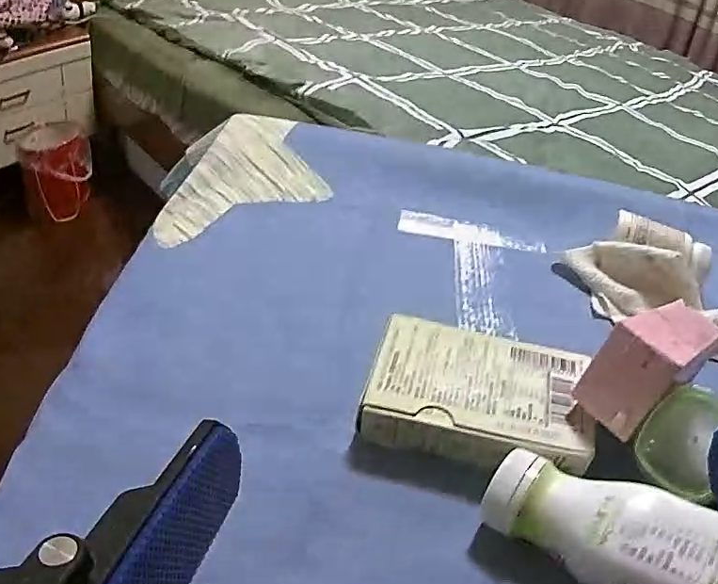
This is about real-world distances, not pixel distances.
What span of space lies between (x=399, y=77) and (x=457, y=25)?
2.356 ft

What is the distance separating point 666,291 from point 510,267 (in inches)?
4.70

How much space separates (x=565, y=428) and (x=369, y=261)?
0.194 m

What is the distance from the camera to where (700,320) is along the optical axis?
11.61 inches

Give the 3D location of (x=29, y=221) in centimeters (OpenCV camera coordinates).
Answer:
(-111.6, -21.6, 170.7)

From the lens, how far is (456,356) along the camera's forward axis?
30.5cm

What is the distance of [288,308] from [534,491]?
19.6 cm

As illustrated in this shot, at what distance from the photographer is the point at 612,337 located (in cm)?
26.1

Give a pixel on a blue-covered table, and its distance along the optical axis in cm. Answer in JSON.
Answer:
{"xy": [304, 365], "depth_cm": 33.4}

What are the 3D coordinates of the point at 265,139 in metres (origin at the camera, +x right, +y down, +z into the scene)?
(-0.087, -0.135, 0.508)

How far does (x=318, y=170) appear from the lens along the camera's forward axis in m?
0.491

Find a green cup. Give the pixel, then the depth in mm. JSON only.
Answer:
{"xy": [680, 427], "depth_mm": 229}

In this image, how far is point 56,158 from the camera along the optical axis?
1606 mm

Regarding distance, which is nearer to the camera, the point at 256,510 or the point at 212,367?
the point at 256,510

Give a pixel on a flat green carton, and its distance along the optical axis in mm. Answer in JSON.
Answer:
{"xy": [473, 394], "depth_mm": 287}

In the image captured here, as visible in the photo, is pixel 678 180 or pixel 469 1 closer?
pixel 678 180

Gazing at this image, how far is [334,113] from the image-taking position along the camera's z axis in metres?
1.096

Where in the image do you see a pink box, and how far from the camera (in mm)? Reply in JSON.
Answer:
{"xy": [652, 365], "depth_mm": 249}

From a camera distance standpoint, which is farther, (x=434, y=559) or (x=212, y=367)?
(x=212, y=367)

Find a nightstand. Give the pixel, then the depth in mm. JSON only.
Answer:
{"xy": [7, 106], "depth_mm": 1566}

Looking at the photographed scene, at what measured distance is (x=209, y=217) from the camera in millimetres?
441

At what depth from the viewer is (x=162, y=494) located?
0.091 metres

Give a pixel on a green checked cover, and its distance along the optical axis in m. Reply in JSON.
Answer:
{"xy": [454, 64], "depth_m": 1.426}
